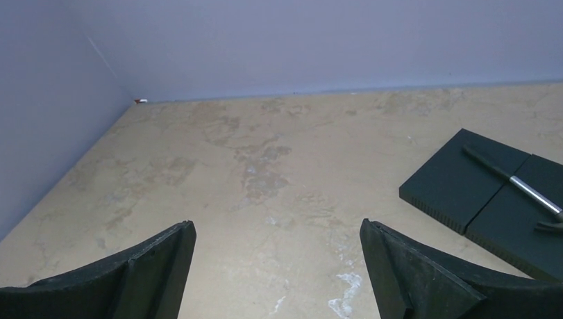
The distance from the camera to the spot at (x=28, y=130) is 72.9 cm.
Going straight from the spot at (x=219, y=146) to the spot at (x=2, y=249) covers 51.1 cm.
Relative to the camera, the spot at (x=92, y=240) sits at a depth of 57.7 cm.
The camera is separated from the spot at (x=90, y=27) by 82.7 cm.
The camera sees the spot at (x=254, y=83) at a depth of 79.4 cm.
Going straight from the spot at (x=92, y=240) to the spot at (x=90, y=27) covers 59.7 cm.
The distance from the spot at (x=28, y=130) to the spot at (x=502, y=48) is 104.7 cm.
